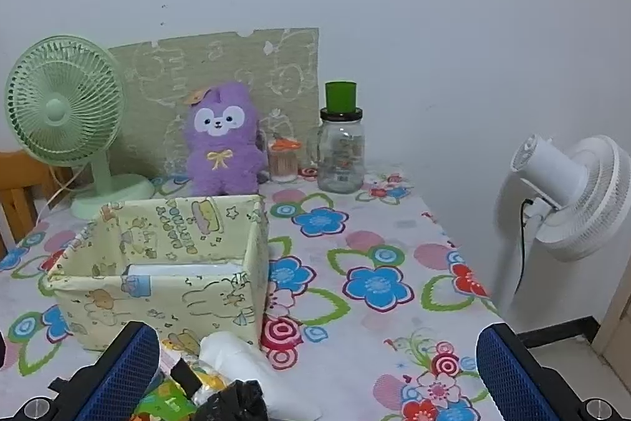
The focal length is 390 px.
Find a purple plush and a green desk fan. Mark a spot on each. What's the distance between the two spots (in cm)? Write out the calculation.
Purple plush: pixel (221, 127), depth ≈ 65.1 cm
Green desk fan: pixel (65, 97), depth ≈ 46.8 cm
Gap in the image plane ≈ 21.1 cm
Depth gap = 65.1 - 46.8 = 18.3 cm
Straight-line distance = √(gap in the image plane² + depth gap²) = √(21.1² + 18.3²) = 27.9 cm
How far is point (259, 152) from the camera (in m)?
0.680
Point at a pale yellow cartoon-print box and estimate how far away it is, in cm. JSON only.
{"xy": [172, 232], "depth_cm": 44.1}
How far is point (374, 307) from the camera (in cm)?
40.9
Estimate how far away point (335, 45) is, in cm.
70.1
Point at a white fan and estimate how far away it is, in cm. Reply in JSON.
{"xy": [585, 187], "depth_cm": 64.9}
